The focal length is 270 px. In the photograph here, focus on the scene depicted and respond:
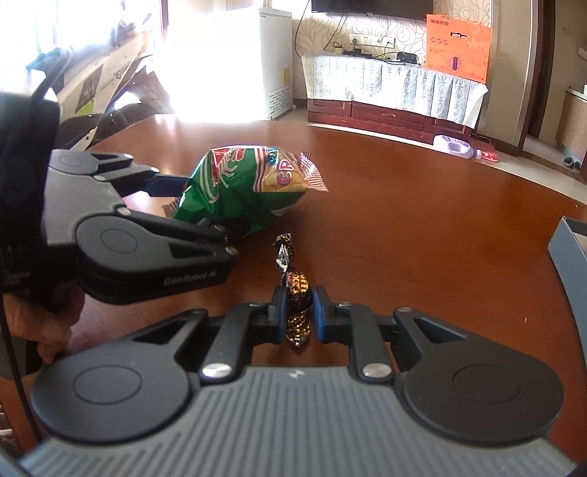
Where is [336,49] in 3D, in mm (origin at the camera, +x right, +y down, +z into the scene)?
(293, -1360, 1821)

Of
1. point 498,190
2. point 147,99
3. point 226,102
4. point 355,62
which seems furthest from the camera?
point 226,102

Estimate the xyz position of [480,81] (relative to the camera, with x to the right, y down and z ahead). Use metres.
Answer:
(1.087, -0.845, 1.198)

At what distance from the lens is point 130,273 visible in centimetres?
9.6

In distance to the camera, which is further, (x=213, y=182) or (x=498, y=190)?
(x=498, y=190)

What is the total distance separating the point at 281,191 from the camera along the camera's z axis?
18.8 centimetres

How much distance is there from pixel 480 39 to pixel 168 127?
5.390 feet

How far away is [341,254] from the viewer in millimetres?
211

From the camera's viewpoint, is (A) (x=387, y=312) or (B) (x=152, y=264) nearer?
(B) (x=152, y=264)

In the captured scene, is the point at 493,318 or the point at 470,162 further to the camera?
the point at 470,162

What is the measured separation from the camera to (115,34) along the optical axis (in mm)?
632

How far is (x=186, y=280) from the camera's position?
0.395 ft

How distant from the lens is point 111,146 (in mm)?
438

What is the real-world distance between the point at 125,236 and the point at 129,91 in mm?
1163

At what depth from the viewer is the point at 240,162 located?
18.3cm

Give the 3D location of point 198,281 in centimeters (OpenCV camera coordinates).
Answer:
(-5.0, 3.0, 12.7)

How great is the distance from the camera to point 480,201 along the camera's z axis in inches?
10.56

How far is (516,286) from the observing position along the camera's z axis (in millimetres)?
171

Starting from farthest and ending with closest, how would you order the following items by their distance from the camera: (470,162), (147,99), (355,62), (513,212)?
1. (355,62)
2. (147,99)
3. (470,162)
4. (513,212)

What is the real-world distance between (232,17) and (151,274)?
1850mm

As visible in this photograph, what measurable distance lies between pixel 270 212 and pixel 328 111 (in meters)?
1.777

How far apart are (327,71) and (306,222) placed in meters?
1.694

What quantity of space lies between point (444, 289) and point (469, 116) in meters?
1.666
